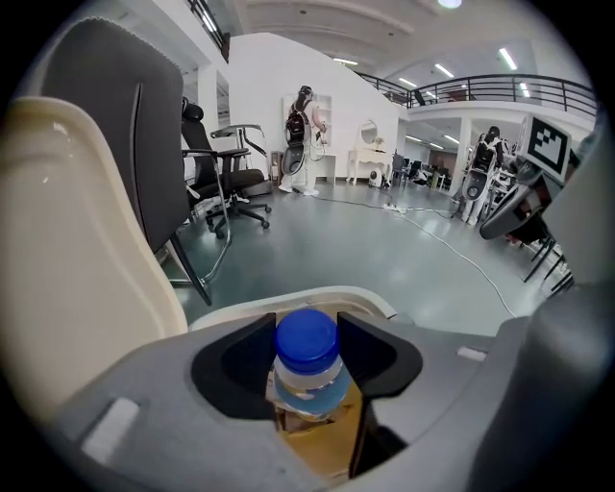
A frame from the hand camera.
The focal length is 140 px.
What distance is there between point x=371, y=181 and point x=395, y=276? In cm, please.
Around 299.1 centimeters, point to point.
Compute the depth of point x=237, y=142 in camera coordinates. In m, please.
About 1.605 meters from the camera.
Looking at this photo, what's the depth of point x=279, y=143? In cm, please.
About 279.0 centimeters from the camera.
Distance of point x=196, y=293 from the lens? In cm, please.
Roughly 63.7 centimeters.
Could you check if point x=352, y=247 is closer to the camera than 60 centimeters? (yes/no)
no
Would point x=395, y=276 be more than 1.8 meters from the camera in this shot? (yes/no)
no
